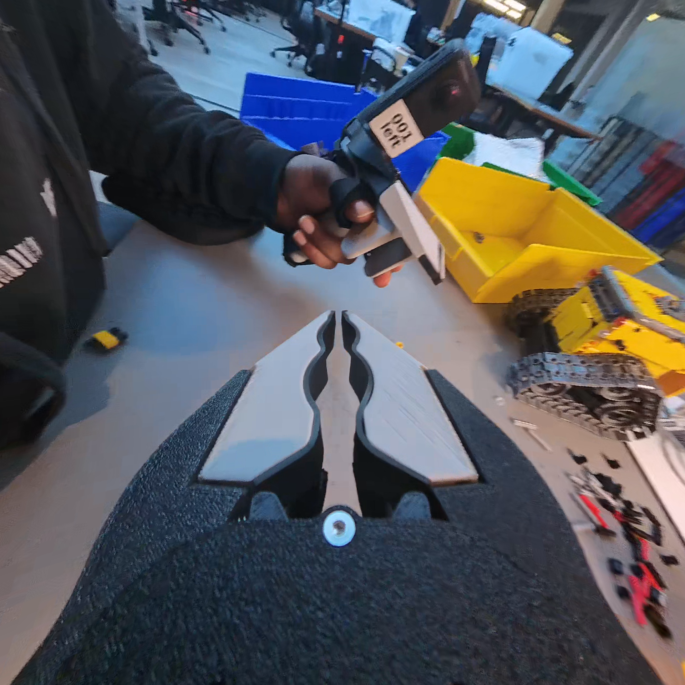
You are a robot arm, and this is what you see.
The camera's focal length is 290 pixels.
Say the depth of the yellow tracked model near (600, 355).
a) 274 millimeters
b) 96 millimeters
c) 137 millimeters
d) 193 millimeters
a
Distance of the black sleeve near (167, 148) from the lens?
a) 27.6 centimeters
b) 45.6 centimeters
a
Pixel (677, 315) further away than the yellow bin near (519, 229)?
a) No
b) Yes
a
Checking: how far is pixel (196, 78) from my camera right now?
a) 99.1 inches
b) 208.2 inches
a
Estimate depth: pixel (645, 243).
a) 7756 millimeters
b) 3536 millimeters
b
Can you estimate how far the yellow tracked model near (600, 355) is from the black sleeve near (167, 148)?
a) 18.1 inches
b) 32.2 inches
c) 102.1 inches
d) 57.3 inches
a
